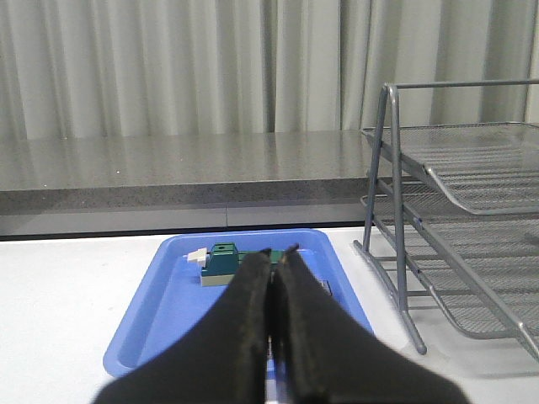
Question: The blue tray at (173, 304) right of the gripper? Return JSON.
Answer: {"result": false}

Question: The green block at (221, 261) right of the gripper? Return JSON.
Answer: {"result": false}

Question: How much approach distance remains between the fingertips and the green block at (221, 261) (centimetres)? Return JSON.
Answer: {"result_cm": 38.5}

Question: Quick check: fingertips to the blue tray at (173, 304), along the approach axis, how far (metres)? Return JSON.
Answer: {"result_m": 0.340}

